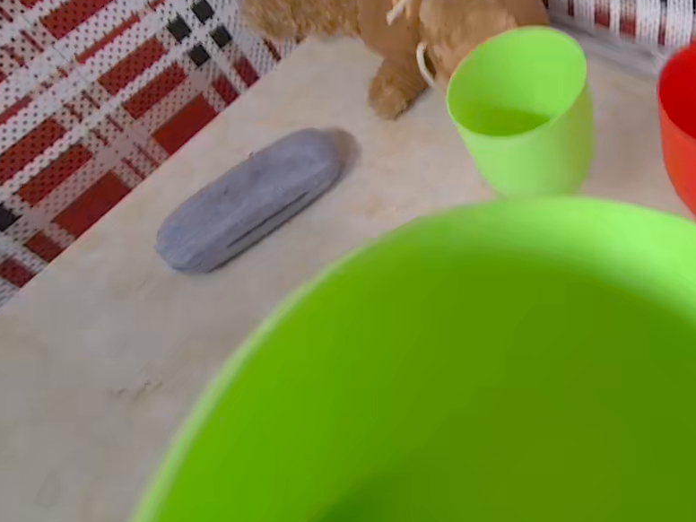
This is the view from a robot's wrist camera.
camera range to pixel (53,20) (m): 0.629
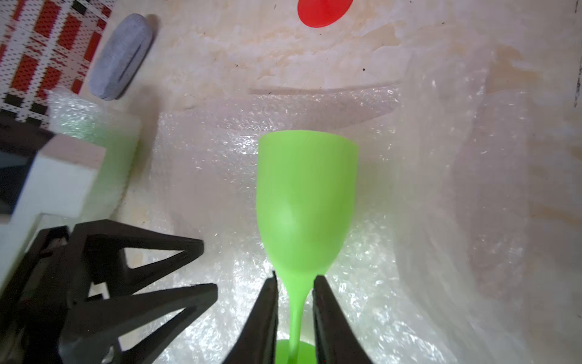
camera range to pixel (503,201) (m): 0.173
